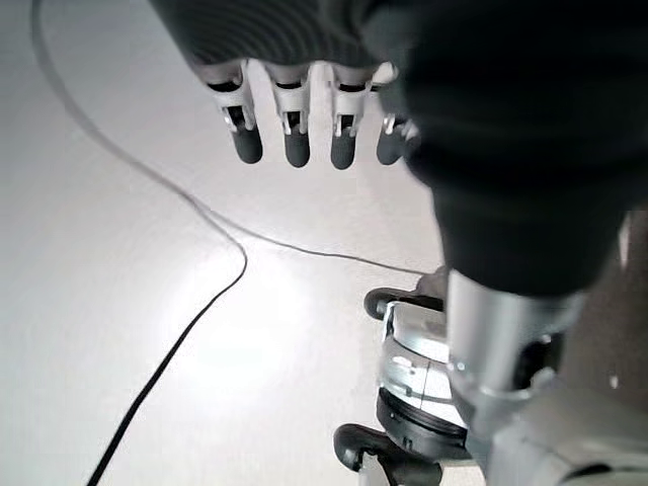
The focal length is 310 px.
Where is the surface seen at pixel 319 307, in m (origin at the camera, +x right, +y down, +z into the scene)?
(0.000, 0.079, 0.611)

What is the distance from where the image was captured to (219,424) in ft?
1.978

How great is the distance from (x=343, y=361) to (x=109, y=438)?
0.492m

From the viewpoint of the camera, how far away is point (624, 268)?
21.43 inches

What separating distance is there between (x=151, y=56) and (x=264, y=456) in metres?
0.879

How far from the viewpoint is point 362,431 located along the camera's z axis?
55.6cm

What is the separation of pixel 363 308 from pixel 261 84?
0.523m

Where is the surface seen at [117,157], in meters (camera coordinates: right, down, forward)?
(-0.446, -0.243, 0.698)

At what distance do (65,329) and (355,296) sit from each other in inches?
24.18

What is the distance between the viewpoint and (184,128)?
2.244 feet

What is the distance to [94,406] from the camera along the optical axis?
63.6cm

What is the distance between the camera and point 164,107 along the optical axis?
69.3 cm

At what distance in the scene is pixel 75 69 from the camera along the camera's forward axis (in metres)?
0.735

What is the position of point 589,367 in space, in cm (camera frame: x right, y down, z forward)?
(46.4, 17.2, 54.1)

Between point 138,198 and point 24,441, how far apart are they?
0.558 metres

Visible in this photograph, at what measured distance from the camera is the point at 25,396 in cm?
66.0

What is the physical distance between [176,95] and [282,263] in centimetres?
44.4

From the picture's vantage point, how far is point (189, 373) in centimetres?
62.2
